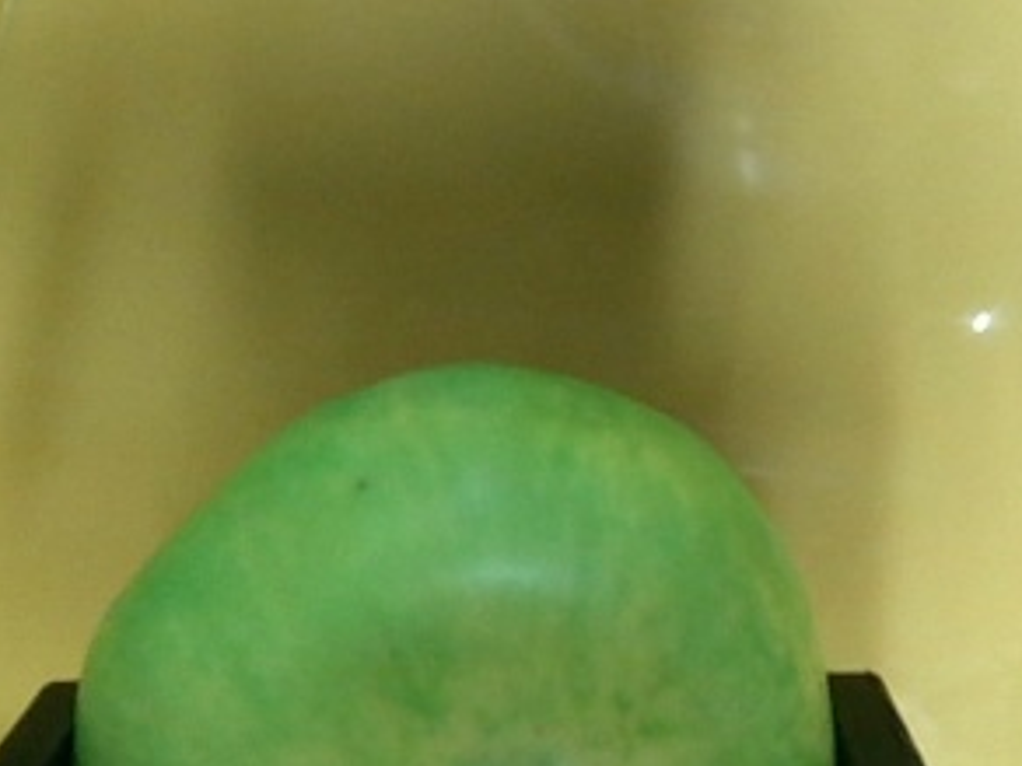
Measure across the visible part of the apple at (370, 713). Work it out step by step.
Actual size ≈ 6.8 cm
Endpoints: (78, 713), (824, 713)
Size in the image = 824 - 78 = 746 px
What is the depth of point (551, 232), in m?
0.215
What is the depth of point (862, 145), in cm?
21.8
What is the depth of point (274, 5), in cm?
22.6
